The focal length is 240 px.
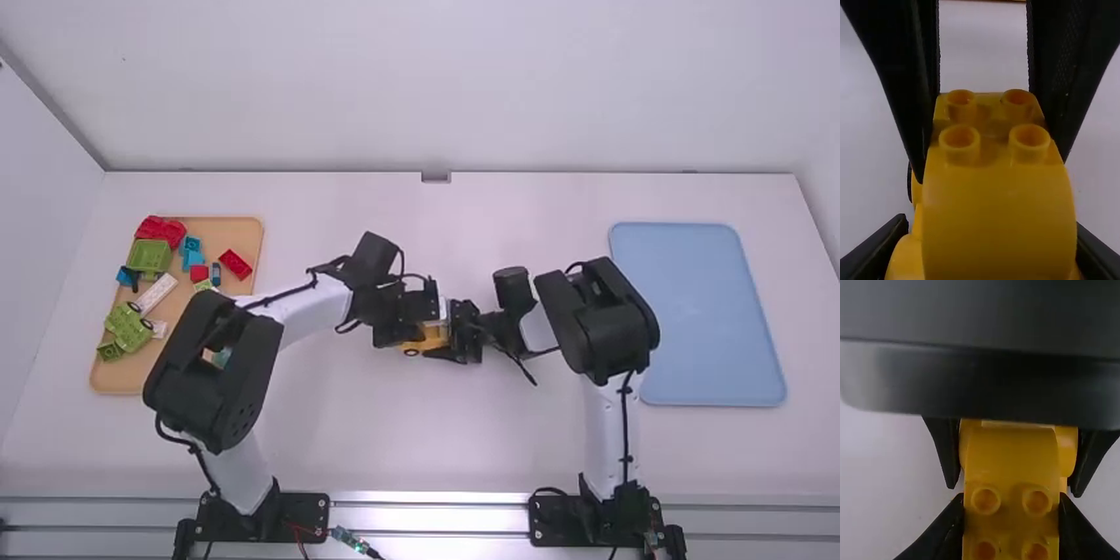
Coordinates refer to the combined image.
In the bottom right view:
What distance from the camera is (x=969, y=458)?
8.7 cm

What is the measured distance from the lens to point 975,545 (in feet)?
0.264

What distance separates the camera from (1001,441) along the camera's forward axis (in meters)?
0.089

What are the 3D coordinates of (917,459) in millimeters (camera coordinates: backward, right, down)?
(-148, -36, 23)

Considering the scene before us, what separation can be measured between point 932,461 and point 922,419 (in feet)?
0.086

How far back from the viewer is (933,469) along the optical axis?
146 mm

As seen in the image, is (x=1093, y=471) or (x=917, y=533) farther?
(x=917, y=533)

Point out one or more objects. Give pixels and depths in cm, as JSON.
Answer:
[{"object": "studs", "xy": [986, 501], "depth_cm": 8.3}]

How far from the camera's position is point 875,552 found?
0.476 ft

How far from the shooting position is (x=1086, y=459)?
10.7 centimetres

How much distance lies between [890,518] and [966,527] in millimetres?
81

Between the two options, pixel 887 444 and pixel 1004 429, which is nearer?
pixel 1004 429

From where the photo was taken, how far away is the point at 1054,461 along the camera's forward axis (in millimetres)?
84

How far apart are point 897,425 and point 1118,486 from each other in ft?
0.440

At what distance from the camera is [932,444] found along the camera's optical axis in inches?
5.81

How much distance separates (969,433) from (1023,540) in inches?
1.84

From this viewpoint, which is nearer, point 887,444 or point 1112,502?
point 1112,502

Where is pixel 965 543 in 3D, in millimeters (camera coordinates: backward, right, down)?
(-82, -5, 41)
